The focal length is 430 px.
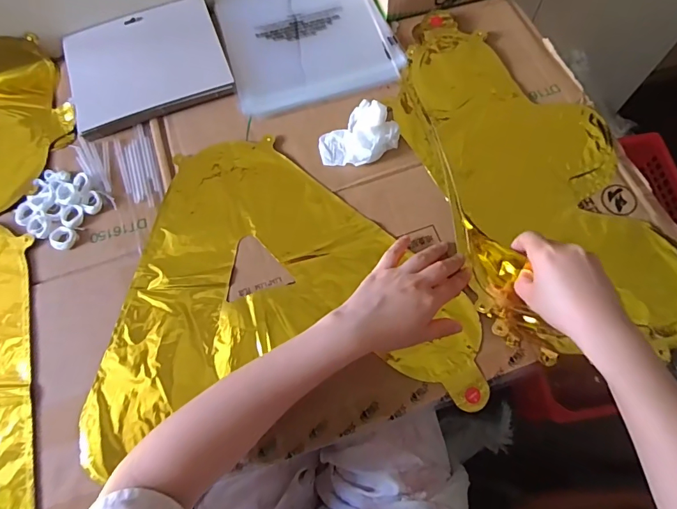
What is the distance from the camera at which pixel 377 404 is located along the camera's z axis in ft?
1.399

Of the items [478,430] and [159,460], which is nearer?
[159,460]

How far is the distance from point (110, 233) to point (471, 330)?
1.358ft

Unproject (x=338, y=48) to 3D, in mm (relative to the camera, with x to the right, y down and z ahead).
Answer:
(0, -271, 574)

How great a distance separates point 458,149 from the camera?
0.503 meters

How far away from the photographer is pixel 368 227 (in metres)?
0.480

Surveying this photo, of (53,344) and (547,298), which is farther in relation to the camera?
(53,344)

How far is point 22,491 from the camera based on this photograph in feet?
1.340

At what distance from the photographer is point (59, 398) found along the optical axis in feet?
1.433

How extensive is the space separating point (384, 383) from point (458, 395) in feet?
0.241

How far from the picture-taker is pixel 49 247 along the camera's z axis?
0.490 metres

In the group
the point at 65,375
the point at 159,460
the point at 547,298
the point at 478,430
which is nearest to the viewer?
the point at 159,460

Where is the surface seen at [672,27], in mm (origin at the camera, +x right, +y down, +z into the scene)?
(831, -565, 1081)

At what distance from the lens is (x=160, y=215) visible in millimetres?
497

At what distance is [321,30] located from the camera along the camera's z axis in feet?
1.926

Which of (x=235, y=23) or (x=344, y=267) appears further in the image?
(x=235, y=23)

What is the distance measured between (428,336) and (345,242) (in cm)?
13.4

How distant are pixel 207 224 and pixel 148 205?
78mm

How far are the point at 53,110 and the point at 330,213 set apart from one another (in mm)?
388

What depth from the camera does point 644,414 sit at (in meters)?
0.331

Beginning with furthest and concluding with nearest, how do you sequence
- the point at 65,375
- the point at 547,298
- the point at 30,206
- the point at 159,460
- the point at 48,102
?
the point at 48,102 > the point at 30,206 > the point at 65,375 > the point at 547,298 > the point at 159,460

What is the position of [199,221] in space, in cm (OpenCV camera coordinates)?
(-15.8, -3.7, 49.2)

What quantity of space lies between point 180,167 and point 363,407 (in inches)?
13.64
